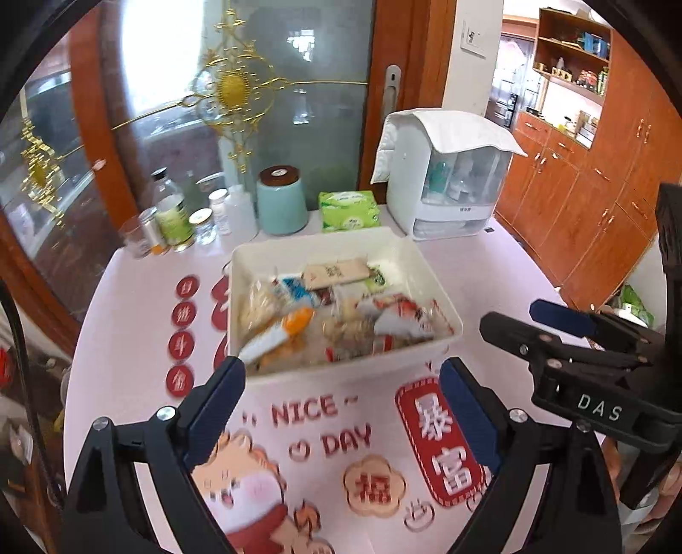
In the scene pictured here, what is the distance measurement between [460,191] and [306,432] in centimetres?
53.1

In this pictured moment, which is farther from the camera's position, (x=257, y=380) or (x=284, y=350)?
(x=284, y=350)

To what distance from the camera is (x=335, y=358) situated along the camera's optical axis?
0.321 meters

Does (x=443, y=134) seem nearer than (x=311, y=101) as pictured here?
Yes

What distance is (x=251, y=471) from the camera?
0.879 feet

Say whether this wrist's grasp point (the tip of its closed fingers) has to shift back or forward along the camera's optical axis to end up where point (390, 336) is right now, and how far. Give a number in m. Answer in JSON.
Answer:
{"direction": "forward", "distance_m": 0.199}

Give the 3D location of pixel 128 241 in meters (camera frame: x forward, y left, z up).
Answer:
(0.467, 0.502, 0.113)

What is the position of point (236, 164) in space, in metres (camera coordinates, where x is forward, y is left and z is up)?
(0.520, 0.235, 0.285)

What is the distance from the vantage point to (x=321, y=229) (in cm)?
58.4

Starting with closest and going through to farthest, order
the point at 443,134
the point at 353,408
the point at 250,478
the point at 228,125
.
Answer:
1. the point at 250,478
2. the point at 353,408
3. the point at 443,134
4. the point at 228,125

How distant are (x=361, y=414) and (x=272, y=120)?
58.3 cm

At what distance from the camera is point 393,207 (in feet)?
1.946

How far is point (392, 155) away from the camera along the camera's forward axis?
527 millimetres

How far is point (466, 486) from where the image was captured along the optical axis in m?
0.255

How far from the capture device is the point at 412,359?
0.349 metres

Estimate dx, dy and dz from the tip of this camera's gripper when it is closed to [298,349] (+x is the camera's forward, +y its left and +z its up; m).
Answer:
(0.196, 0.051, -0.042)

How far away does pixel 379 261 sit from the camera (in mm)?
516

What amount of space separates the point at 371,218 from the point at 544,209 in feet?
5.768

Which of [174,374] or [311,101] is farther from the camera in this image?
[311,101]

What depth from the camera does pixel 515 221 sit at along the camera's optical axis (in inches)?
69.29

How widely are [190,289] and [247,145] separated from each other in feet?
1.097

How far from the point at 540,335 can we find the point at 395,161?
0.536 meters

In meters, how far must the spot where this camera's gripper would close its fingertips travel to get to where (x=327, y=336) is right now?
0.212

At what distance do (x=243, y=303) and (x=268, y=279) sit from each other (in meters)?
0.102

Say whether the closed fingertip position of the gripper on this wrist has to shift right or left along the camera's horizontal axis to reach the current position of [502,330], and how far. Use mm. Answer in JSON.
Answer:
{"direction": "right", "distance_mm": 86}

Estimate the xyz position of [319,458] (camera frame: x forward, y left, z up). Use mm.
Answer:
(289, 26, -220)

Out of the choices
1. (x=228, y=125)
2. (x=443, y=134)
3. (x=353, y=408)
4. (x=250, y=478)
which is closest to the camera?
(x=250, y=478)
